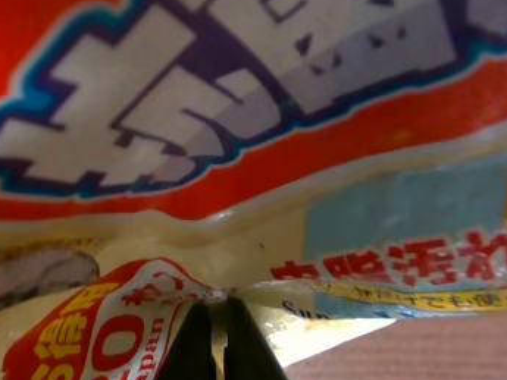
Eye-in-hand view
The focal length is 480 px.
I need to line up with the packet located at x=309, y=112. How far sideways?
1.8 cm right
